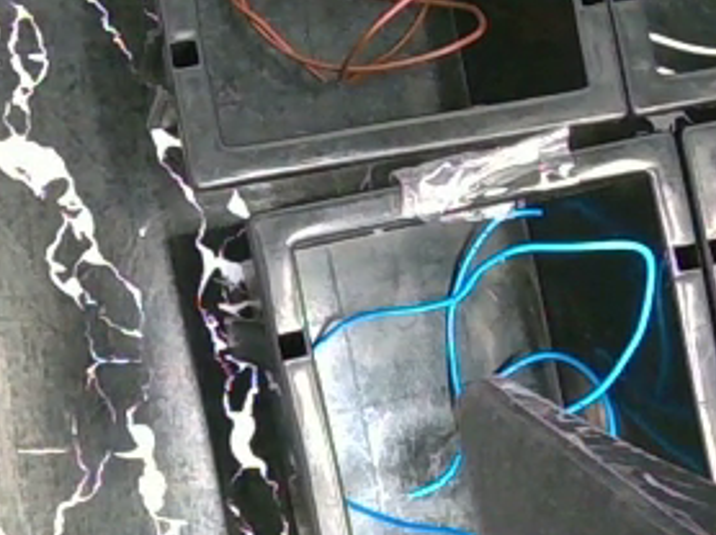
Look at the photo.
Say the depth of the spot at pixel 346,106.
33.7 cm, roughly.
How far into the scene is the spot at pixel 333,6, counting from the camera?
I'd estimate 33.9 cm.
How far back from the lens is the spot at pixel 176,371?
The camera is 32.5 cm from the spot at pixel 176,371.
Give me the depth of the spot at pixel 168,430.
32.3 cm from the camera.
What's the camera depth reading for the spot at pixel 135,500?
Looks like 31.9 cm.
How far back from the lens is the spot at pixel 83,420?
It's about 31.6 cm away.
So how far away from us is the spot at pixel 29,114 in this picture?
Roughly 31.5 cm.
How far do you reckon the spot at pixel 333,6 is from the spot at pixel 83,420?
It's about 16.0 cm.
